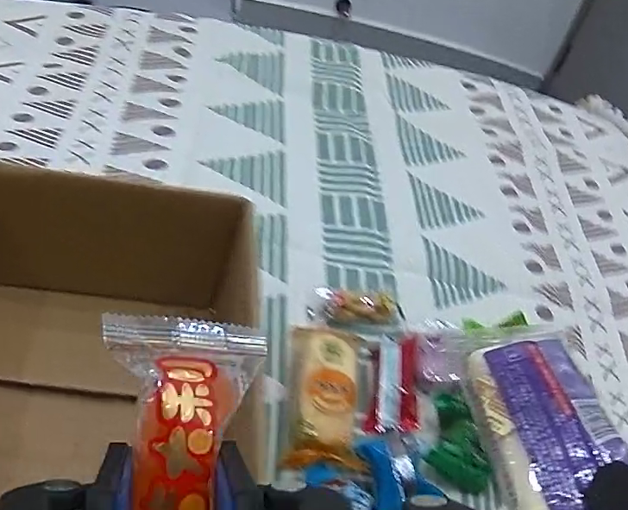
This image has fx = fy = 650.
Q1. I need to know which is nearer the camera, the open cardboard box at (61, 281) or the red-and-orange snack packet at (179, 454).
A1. the red-and-orange snack packet

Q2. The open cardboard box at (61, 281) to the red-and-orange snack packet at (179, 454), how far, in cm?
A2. 26.0 centimeters

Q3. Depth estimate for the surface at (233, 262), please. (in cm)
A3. 34.4 centimeters

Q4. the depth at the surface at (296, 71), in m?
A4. 0.633 meters

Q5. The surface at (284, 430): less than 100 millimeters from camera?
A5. nope

